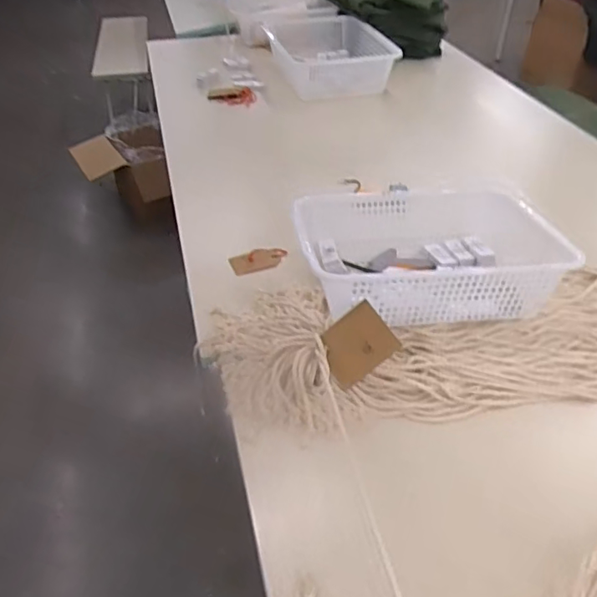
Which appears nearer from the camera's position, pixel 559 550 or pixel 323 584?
pixel 323 584

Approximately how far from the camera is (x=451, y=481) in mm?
763

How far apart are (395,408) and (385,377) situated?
5.0 centimetres

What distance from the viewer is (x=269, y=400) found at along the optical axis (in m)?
0.79

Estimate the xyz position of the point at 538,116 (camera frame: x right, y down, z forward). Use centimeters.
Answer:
(76.5, -58.1, 169.7)

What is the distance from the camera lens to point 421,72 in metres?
1.98

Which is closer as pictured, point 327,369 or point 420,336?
point 327,369

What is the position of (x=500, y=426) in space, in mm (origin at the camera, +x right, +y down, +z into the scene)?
(301, 191, 791)

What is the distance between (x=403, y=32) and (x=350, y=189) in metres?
0.97

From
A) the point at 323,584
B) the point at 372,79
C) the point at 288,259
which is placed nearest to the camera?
the point at 323,584

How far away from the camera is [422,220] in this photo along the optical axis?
1.29 metres

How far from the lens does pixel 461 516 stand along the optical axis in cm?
74.8

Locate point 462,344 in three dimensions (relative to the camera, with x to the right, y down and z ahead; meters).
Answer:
(0.267, 0.075, 0.863)

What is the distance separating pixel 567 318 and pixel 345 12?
5.190 feet

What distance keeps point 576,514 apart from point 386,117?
142.6cm

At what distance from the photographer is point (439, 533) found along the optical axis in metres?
0.73

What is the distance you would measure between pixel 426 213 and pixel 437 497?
2.502 ft

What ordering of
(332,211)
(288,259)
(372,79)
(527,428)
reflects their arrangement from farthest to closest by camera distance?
1. (372,79)
2. (332,211)
3. (288,259)
4. (527,428)

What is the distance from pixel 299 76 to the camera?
1.65 m

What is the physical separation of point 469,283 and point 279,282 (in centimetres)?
35.4

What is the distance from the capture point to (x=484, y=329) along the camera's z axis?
88.7 cm

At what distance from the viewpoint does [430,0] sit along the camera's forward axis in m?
1.83
